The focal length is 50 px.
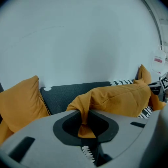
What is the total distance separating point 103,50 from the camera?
0.212 m

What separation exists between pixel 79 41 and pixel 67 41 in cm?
5.0

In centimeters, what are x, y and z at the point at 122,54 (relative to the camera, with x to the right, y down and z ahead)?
(24.5, -18.8, 24.6)

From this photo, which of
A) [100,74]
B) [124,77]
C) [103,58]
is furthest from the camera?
[124,77]

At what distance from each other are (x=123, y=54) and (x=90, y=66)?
10.14 inches

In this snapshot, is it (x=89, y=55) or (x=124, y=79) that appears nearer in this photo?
(x=89, y=55)

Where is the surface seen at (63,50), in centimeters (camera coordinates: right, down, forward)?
(-8.4, -13.8, 17.0)

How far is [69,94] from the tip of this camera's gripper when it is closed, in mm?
121

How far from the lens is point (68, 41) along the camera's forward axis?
16.0 cm

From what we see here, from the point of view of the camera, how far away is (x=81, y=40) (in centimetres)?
17.0

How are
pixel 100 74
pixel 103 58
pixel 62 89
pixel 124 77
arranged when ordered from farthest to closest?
pixel 124 77 → pixel 100 74 → pixel 103 58 → pixel 62 89

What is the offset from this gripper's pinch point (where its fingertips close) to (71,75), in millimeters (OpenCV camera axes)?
(-64, -96, 116)

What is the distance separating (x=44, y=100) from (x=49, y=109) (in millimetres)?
46

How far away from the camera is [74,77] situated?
233 millimetres

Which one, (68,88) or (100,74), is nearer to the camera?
(68,88)

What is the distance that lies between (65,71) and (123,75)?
405 mm

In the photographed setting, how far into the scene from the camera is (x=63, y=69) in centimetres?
20.5

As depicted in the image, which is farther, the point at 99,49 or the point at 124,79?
the point at 124,79

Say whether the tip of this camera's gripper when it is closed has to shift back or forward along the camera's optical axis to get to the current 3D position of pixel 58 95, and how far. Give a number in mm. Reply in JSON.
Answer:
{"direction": "forward", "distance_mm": 85}

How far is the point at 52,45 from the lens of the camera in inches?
5.83

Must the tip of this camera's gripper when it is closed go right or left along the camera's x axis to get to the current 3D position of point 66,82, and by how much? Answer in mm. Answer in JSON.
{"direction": "left", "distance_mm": 92}

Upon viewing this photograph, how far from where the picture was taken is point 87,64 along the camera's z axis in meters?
0.223

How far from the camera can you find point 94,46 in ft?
0.638

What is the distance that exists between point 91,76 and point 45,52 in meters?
0.243

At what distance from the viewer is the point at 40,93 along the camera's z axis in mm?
173

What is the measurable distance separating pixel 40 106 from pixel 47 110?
0.121 feet

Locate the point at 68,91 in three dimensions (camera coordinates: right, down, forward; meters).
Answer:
(-0.068, 0.031, 0.210)
